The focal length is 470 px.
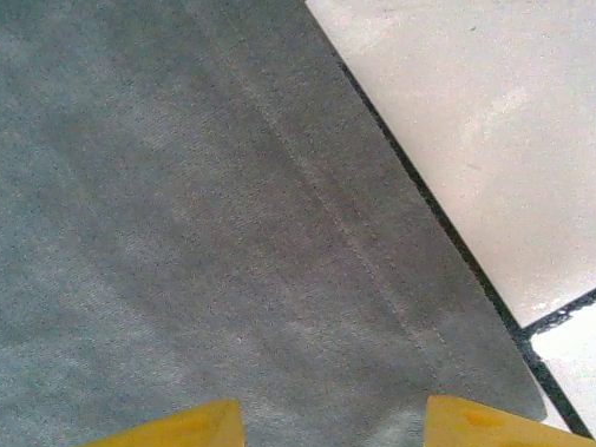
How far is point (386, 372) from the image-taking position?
0.401 ft

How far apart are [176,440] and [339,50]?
0.09m

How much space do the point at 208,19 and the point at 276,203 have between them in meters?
0.05

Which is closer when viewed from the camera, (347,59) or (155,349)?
(347,59)

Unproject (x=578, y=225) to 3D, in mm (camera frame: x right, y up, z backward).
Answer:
(67, -1, -107)

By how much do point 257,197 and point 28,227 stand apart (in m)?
0.07

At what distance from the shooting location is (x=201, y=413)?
0.08 m

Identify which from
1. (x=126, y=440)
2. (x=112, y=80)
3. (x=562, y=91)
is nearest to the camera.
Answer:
(x=126, y=440)

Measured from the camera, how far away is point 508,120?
0.11 meters

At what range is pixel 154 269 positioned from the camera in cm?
13.0

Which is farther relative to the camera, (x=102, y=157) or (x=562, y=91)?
(x=102, y=157)

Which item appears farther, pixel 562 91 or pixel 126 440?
pixel 562 91

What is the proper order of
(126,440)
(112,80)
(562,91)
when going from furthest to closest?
(112,80) > (562,91) > (126,440)

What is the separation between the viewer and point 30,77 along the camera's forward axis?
0.13 m

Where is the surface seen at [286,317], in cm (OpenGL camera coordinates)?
(-0.3, -2.6, -12.5)

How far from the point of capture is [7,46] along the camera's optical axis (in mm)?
128

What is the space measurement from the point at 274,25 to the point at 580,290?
9.8 cm

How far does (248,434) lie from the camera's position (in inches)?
5.27

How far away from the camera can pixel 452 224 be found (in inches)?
4.48

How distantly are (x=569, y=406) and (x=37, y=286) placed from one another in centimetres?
15.2

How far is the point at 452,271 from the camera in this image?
11.4cm

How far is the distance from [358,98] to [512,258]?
0.05 metres

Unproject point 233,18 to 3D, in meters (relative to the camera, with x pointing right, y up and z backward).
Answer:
(-0.015, 0.049, -0.115)
